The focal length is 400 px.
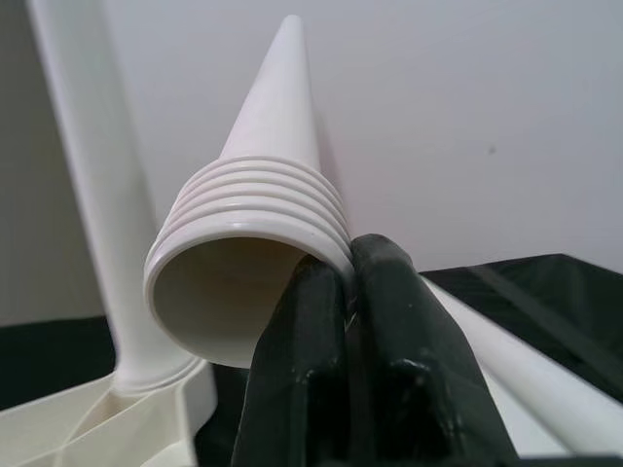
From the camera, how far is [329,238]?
8.2cm

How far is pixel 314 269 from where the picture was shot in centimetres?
7.5

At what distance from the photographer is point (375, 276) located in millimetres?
72

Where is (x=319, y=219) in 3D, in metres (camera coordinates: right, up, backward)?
(0.002, 0.002, -0.083)

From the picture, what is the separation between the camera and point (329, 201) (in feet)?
0.30

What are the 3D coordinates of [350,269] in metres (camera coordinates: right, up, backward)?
(0.008, -0.008, -0.082)

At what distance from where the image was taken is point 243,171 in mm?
88

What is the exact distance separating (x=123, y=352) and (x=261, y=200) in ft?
0.67

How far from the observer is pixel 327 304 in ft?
0.22

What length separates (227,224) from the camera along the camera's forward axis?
75 millimetres

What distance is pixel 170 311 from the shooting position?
89mm

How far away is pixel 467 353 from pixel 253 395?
36 mm

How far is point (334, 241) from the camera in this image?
8.2 centimetres

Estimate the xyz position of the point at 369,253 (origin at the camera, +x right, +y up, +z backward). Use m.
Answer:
(0.012, -0.005, -0.081)

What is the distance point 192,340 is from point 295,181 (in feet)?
0.14

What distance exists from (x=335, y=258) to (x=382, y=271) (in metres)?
0.01
